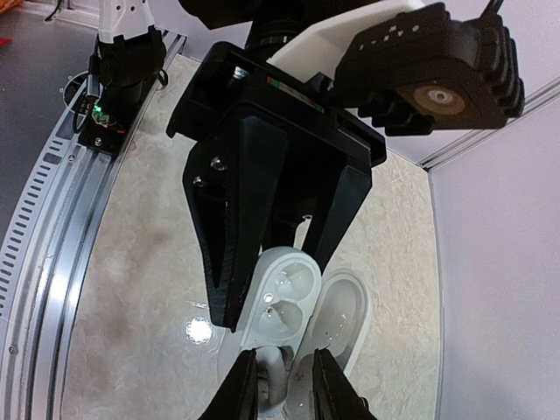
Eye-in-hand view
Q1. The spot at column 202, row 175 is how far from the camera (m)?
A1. Approximately 0.129 m.

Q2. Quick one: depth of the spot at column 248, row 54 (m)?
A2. Approximately 0.111 m.

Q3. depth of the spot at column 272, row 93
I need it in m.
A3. Approximately 0.109 m.

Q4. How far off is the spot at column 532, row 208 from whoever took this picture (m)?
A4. Approximately 0.490 m.

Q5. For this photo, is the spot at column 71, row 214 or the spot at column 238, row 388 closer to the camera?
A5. The spot at column 238, row 388.

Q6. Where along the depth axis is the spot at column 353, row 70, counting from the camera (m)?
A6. Approximately 0.080 m.

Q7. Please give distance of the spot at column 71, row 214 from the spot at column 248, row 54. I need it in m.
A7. Approximately 0.354 m.

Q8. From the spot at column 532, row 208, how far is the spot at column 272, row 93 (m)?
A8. Approximately 0.670 m.

